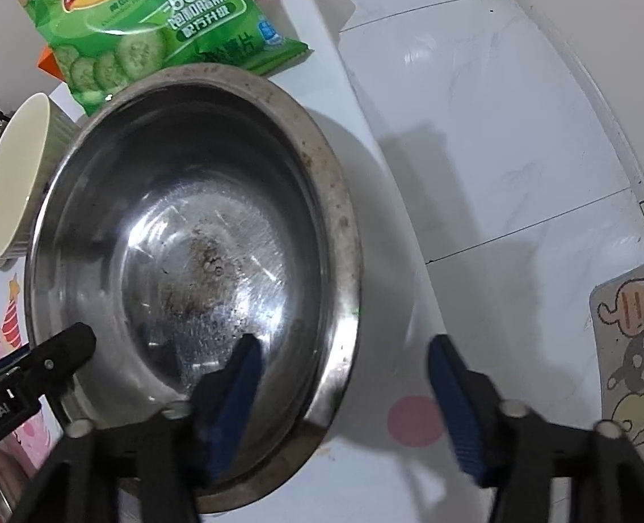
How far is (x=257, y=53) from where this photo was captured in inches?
5.94

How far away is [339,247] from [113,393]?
0.150 meters

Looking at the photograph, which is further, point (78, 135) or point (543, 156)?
point (543, 156)

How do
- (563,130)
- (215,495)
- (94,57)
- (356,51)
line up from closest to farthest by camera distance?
(215,495), (94,57), (563,130), (356,51)

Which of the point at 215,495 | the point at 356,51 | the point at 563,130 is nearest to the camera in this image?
the point at 215,495

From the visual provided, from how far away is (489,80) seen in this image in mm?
823

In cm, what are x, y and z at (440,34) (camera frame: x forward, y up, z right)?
(88.0, 71.1, 36.1)

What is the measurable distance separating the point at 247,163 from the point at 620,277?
3.162ft

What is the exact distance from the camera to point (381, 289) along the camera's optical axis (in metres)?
0.145

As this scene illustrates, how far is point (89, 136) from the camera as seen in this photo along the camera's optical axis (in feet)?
0.465

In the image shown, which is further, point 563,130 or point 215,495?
point 563,130

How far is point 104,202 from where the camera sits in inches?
6.56

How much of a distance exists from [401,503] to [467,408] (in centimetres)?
9.6

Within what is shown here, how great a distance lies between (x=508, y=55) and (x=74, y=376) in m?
1.180

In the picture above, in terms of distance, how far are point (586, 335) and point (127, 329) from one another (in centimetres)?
93.6

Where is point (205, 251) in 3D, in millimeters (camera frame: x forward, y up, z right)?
(171, 5, -59)

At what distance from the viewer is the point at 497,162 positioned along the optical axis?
0.795 meters

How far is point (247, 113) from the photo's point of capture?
12.2 centimetres

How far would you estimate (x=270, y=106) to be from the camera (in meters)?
0.110

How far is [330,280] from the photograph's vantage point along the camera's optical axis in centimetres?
9.9

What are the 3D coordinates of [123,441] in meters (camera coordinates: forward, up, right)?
(0.066, -0.044, -0.049)

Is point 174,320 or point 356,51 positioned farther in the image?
point 356,51

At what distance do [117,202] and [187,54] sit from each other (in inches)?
3.52
